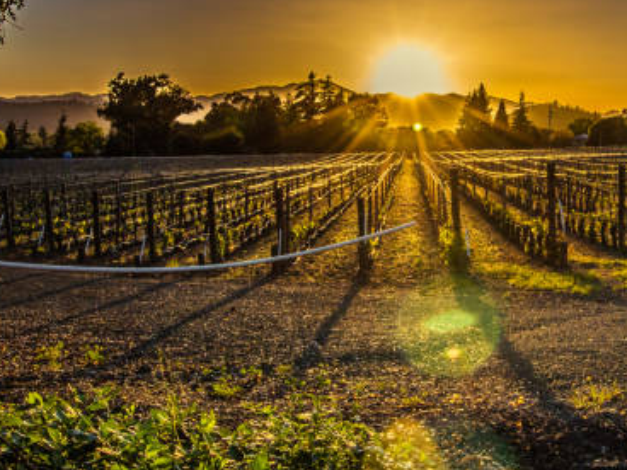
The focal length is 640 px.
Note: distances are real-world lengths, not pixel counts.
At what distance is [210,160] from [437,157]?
27.1 m

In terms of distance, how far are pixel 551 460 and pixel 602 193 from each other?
24.2m

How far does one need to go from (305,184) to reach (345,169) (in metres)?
8.82

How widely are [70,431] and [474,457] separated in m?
2.54

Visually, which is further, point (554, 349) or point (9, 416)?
point (554, 349)

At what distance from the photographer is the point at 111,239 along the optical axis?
1925cm

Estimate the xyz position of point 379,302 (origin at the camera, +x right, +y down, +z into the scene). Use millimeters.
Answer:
(1065, 1094, 10291)

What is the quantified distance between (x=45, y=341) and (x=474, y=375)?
5.12 m

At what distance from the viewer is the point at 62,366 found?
670 centimetres

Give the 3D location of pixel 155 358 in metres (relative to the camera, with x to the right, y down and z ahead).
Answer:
(-1.74, 1.37, 7.04)

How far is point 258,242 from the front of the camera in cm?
1844

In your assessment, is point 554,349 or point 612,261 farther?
point 612,261

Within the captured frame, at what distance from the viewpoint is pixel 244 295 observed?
35.3 feet

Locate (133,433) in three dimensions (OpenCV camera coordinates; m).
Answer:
(-0.82, 0.90, 2.88)

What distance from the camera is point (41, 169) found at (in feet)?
155

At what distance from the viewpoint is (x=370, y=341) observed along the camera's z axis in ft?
25.0

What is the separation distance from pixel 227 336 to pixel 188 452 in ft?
16.8

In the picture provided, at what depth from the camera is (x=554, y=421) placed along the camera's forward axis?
457 centimetres

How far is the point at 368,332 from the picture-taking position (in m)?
8.11

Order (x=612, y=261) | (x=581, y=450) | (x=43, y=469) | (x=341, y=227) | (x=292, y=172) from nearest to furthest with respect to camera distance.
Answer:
1. (x=43, y=469)
2. (x=581, y=450)
3. (x=612, y=261)
4. (x=341, y=227)
5. (x=292, y=172)

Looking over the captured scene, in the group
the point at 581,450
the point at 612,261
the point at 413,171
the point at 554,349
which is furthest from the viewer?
the point at 413,171

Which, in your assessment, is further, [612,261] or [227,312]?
[612,261]

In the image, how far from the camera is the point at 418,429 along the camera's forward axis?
14.8 ft
